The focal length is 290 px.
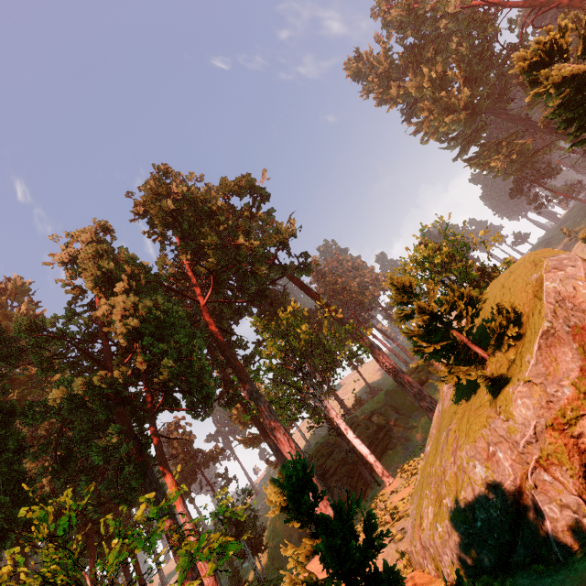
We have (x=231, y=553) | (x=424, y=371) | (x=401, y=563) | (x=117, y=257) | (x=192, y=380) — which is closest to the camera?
(x=231, y=553)

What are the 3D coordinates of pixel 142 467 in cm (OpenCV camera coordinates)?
(-854, 989, 1661)

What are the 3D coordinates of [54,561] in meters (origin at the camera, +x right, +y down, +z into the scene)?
(-4.22, 4.75, 5.18)

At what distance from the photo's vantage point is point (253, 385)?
69.2 ft

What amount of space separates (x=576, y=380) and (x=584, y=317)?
167 cm

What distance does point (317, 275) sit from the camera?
2680 inches

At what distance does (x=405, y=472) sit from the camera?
18953 mm

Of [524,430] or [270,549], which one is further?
[270,549]

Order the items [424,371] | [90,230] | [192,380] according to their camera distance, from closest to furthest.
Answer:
1. [192,380]
2. [90,230]
3. [424,371]

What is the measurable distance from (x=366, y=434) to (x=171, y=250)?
3260 centimetres

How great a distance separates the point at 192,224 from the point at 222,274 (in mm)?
6258

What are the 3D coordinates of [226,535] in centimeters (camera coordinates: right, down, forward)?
(-555, 2025, 2450)

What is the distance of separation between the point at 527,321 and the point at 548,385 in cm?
191

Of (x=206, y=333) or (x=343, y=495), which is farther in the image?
(x=343, y=495)

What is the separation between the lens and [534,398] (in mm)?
6121

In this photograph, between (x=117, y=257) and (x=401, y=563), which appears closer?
(x=401, y=563)

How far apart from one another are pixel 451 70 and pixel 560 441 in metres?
76.2

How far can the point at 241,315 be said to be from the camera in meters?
36.9

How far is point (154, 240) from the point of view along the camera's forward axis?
34.0 meters

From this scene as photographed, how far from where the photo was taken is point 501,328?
7832 millimetres

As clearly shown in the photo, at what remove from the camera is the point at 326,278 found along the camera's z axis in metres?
65.8

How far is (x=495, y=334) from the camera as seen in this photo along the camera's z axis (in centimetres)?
780

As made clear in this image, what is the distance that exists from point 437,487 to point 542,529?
2753 mm
